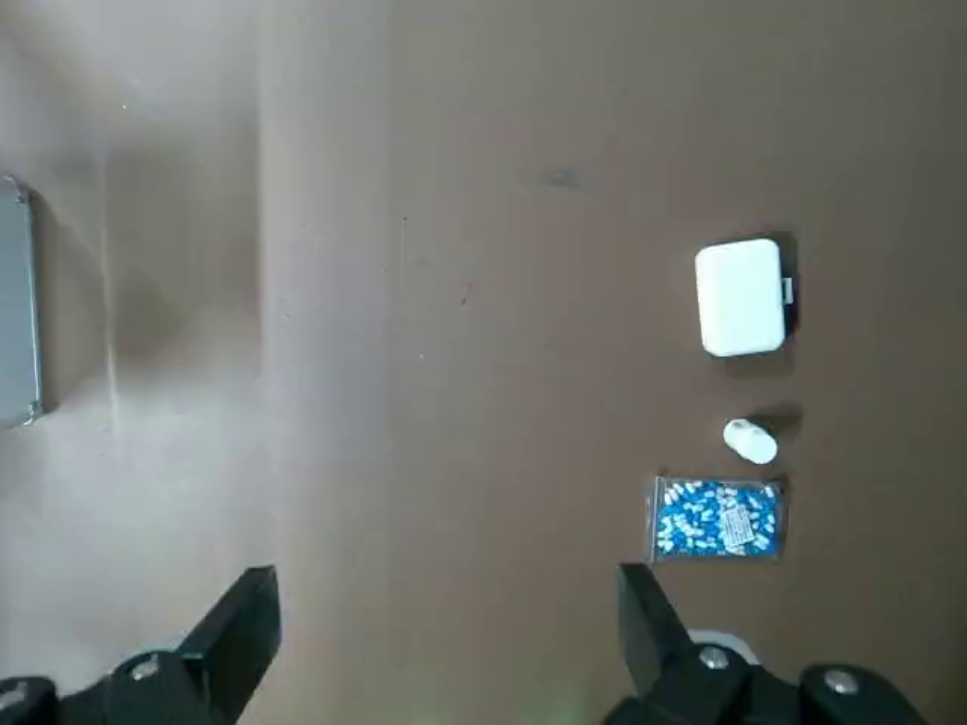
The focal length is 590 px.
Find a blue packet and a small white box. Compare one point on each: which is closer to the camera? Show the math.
Blue packet: at (703, 517), depth: about 62.2 cm
Small white box: at (736, 272), depth: about 55.8 cm
Comparison: 55.8 < 62.2
Closer to the camera: small white box
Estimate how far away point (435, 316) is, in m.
0.603
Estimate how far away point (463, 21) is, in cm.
55.9
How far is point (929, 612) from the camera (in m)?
0.640
